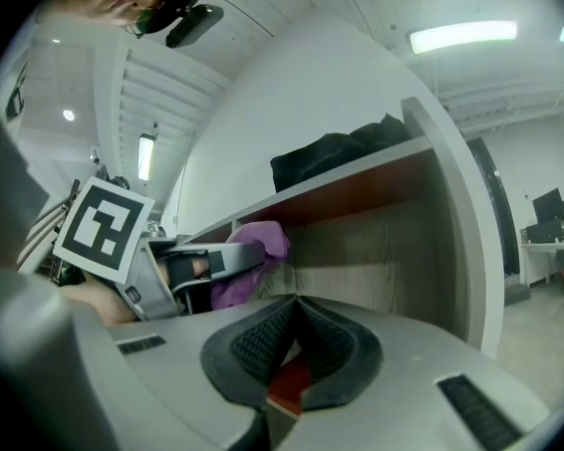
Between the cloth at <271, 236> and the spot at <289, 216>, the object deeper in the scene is the spot at <289, 216>.
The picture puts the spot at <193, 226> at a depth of 923 mm.
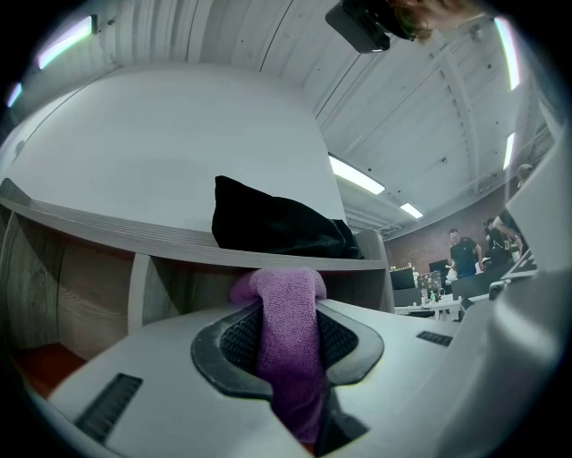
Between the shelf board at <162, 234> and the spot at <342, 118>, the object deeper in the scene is the spot at <342, 118>.
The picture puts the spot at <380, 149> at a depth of 1587 mm.
